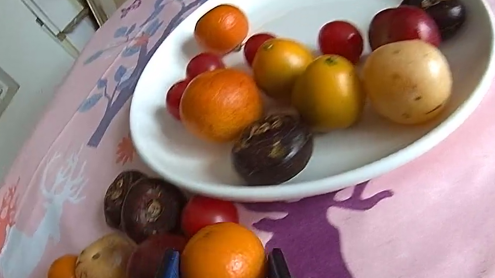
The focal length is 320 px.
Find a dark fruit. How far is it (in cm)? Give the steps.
Location: (273, 149)
Edge pixels: (239, 175), (305, 125)
Apparent size = sqrt((305 - 239)**2 + (175 - 125)**2) = 83 px
Actual size ~ 3.8 cm
Depth = focal length * actual size / apparent size = 320 * 3.8 / 83 = 14.7 cm
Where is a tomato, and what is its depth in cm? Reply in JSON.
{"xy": [339, 37], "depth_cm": 16.8}
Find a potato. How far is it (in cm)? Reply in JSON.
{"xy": [102, 276], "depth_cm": 16.0}
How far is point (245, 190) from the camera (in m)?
0.131
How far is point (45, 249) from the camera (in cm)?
25.4
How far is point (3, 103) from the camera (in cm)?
106.3
